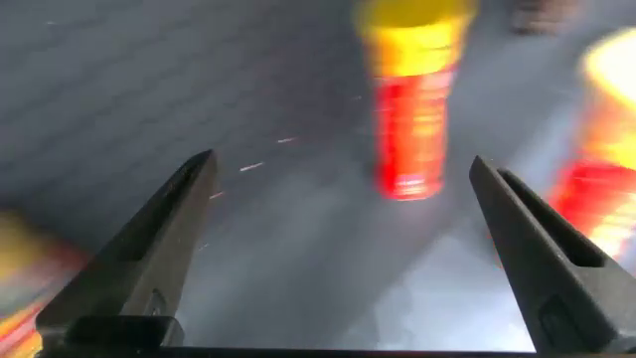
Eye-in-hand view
| camera range to the back red can at pixel x=412, y=109 | 10 inches |
| the surface at x=549, y=281 range from camera | 3 inches |
| direct distance the back red can at pixel x=412, y=109–the surface at x=549, y=281 | 8 inches |
| the surface at x=469, y=221 depth from viewpoint | 14 inches |
